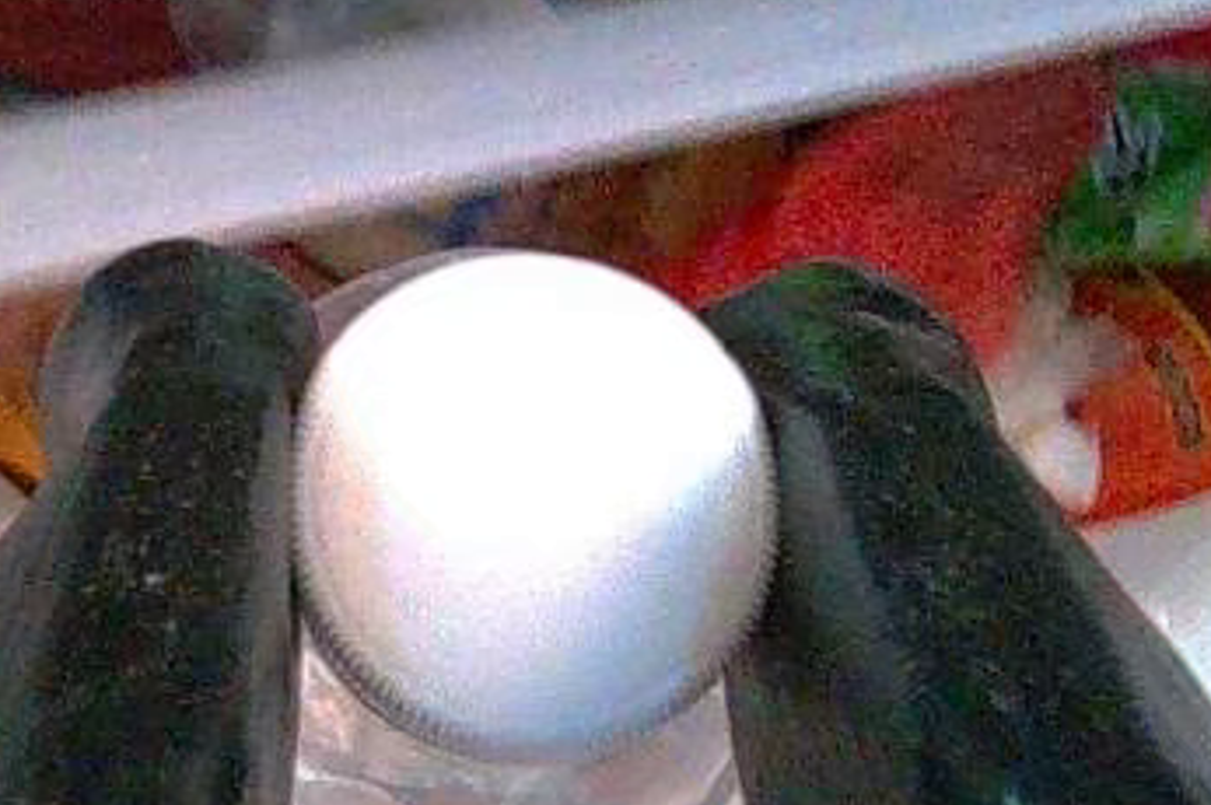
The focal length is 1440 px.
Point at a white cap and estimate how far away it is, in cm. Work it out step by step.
Position in the image: (533, 449)
Opposite edges: (535, 257), (535, 757)
Size in pixels = 757 − 257 = 500 px
True size ≈ 2.9 cm
Distance = focal length × true size ÷ size in pixels = 1440 × 2.9 ÷ 500 = 8.4 cm
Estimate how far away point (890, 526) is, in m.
0.07
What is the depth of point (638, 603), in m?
0.08
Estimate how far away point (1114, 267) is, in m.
0.43
